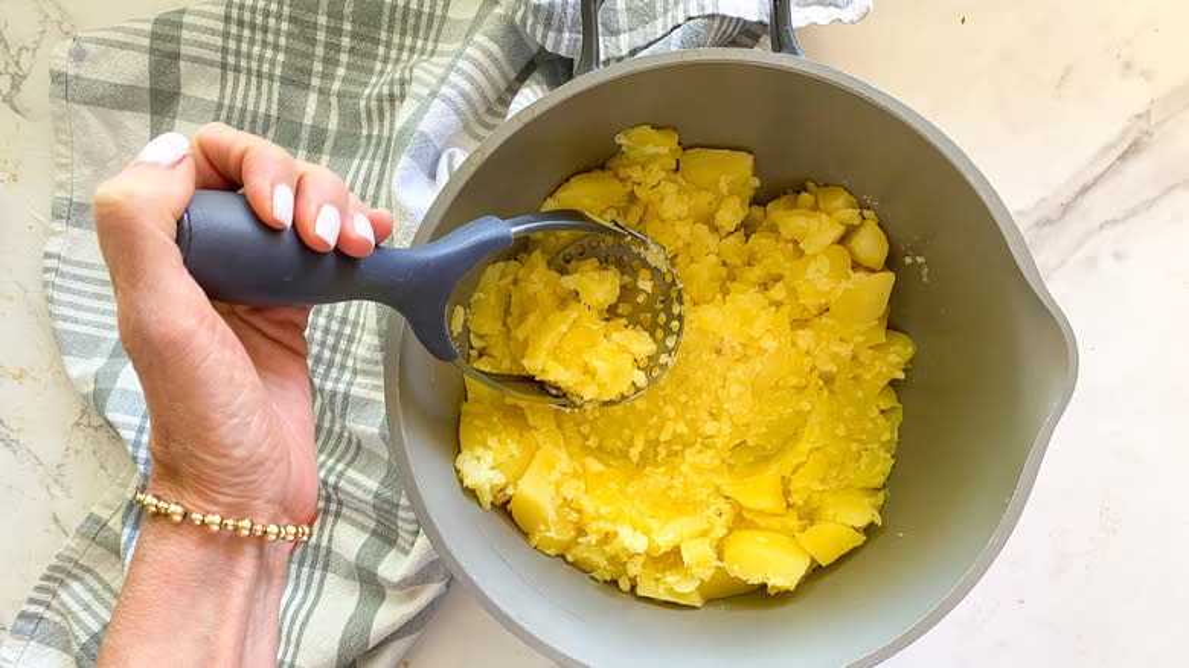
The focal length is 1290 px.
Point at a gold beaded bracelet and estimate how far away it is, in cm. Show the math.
Location: (220, 520)
Opposite edges: (133, 502), (308, 539)
Span in the image = √((308 − 133)² + (539 − 502)²) = 179 px
Physical span ≈ 6.4 cm
Depth = focal length × physical span / span in the image = 1290 × 6.4 / 179 = 46.1 cm
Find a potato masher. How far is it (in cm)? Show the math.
Location: (424, 278)
Opposite edges: (182, 250), (680, 305)
Span in the image = √((680 − 182)² + (305 − 250)²) = 501 px
Physical span ≈ 17.3 cm
Depth = focal length × physical span / span in the image = 1290 × 17.3 / 501 = 44.5 cm
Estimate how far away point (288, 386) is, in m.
0.501
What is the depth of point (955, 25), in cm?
58.5
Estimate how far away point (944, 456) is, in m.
0.544
